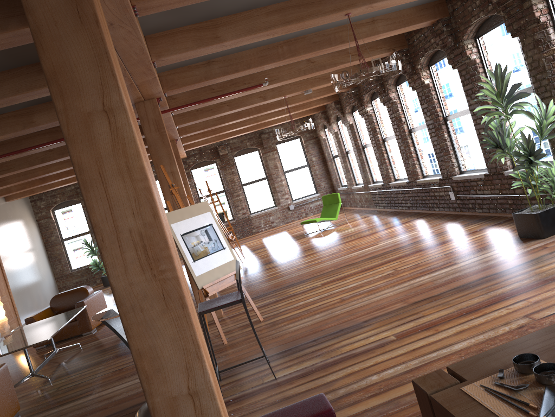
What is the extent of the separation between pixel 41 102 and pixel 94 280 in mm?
10104

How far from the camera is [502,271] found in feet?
16.0

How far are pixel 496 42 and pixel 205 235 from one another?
188 inches

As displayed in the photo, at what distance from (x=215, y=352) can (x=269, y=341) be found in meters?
0.62

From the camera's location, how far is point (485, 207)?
780cm

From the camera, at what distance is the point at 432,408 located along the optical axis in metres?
1.95

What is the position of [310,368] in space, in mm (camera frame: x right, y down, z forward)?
(273, 1491, 3937)

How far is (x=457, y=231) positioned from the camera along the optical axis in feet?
23.9

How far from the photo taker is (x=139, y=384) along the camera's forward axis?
4.83m

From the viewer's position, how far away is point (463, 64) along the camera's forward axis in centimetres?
723

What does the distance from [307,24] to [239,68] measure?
4.97 feet

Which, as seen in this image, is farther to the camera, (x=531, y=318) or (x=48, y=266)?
(x=48, y=266)

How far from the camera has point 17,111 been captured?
6.16 meters

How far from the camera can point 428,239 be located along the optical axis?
733 centimetres

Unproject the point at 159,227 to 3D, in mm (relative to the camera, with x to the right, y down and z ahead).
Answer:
(-517, 179, 2106)

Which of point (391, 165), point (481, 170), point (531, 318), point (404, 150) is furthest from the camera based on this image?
point (391, 165)

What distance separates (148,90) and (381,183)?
745cm

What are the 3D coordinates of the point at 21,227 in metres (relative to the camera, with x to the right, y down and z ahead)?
(-7.19, 1.15, 13.51)

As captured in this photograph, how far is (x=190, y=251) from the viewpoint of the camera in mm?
5495

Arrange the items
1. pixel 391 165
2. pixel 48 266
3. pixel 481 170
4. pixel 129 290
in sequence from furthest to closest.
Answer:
pixel 48 266, pixel 391 165, pixel 481 170, pixel 129 290

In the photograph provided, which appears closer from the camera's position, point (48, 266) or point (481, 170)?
point (481, 170)

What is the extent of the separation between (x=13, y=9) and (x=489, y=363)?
3704 mm
